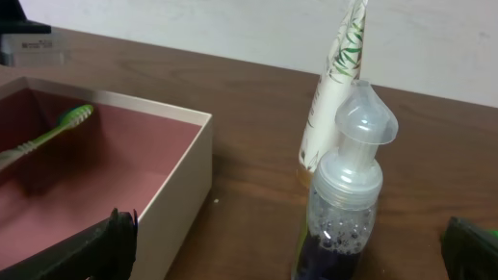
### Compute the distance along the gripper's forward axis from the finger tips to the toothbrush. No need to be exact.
The approach depth from the fingertips to the toothbrush is about 19 cm.

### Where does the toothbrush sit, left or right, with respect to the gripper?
Relative to the gripper, the toothbrush is on the left.

